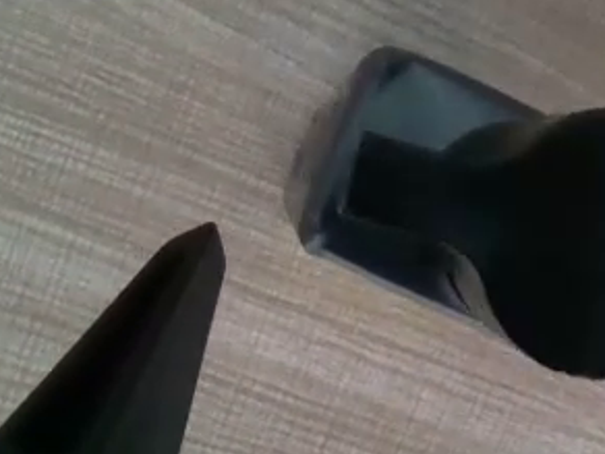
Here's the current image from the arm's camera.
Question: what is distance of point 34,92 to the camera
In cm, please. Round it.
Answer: Maybe 19 centimetres.

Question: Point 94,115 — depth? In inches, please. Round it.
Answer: Close to 8 inches.

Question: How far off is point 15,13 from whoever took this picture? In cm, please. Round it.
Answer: Close to 19 centimetres.

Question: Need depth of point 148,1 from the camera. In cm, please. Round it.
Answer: Looks like 19 centimetres.

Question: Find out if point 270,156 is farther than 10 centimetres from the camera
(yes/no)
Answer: yes

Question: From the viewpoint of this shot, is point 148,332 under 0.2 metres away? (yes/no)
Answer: yes

